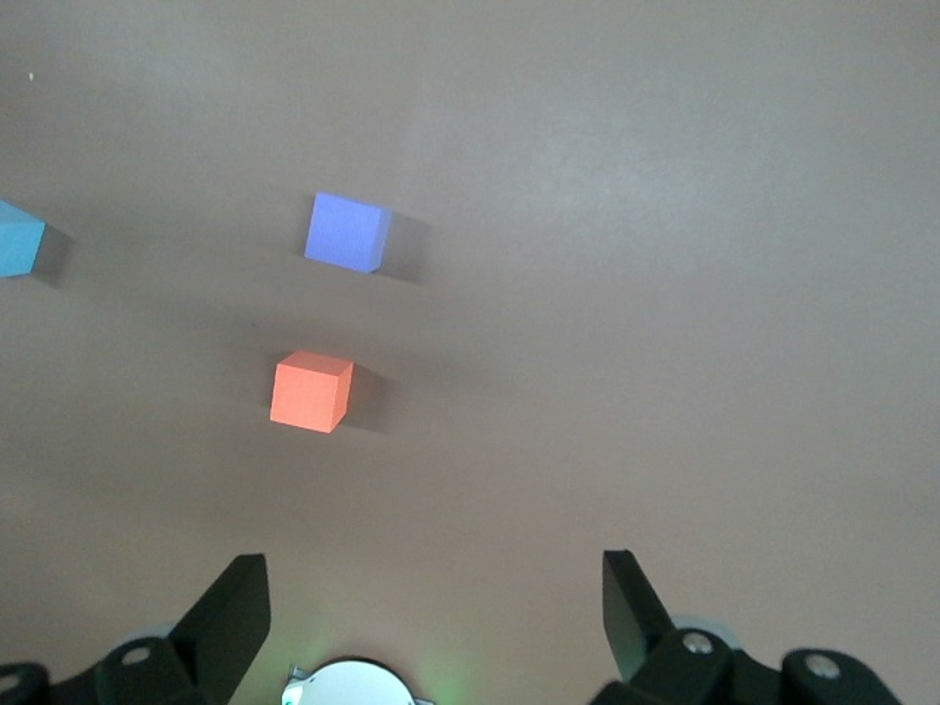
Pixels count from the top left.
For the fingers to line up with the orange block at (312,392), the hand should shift 142 millimetres to the left.
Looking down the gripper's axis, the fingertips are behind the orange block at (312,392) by 389 millimetres.
